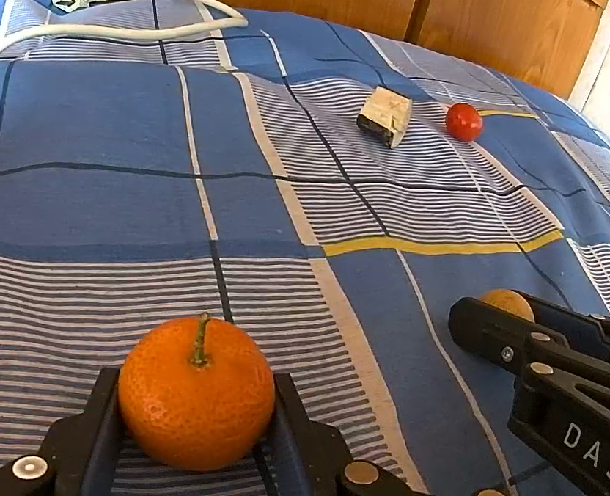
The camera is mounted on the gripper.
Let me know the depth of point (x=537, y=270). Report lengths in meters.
0.22 meters.
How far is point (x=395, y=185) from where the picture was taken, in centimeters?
Its depth is about 23 centimeters.
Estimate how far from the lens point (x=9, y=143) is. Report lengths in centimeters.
Maybe 17 centimeters.
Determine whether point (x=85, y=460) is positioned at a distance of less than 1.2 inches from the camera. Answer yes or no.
No
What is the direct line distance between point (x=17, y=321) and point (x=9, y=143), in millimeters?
100 millimeters or so.
